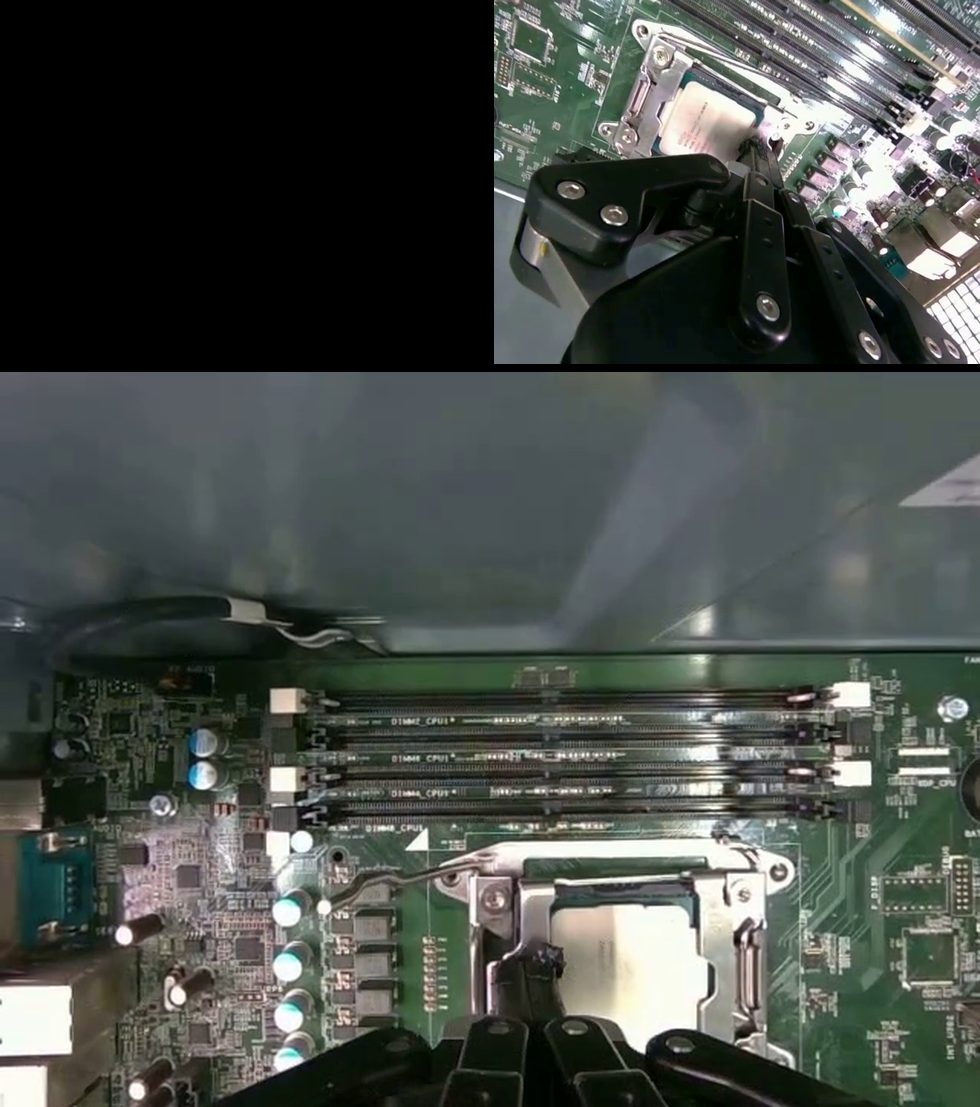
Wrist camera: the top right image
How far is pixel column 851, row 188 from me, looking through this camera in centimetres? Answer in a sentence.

It's about 17.4 centimeters away.

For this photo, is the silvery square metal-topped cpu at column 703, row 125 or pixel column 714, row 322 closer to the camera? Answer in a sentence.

Pixel column 714, row 322 is closer.

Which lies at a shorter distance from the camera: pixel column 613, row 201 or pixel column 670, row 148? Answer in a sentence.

That's pixel column 613, row 201.

